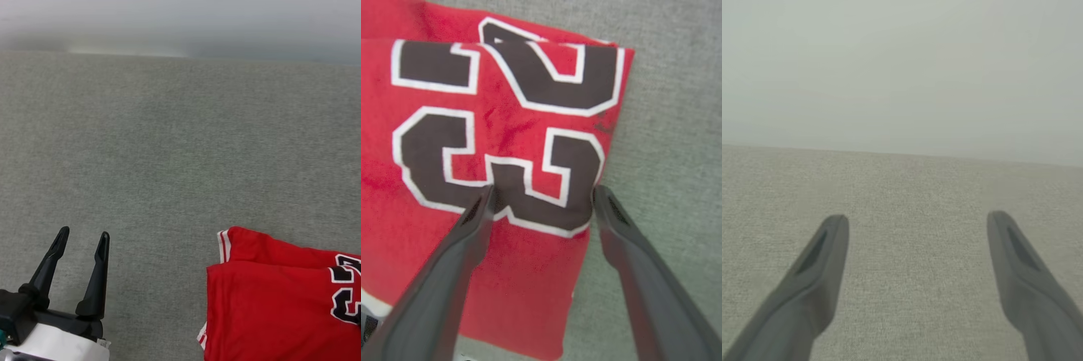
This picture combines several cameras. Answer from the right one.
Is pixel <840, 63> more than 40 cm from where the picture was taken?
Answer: Yep
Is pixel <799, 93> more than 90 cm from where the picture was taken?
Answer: Nope
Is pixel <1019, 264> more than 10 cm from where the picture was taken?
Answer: Nope
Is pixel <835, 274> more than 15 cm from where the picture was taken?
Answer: Nope
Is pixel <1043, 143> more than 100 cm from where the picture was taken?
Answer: Nope
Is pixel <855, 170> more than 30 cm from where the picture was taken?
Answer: Yep
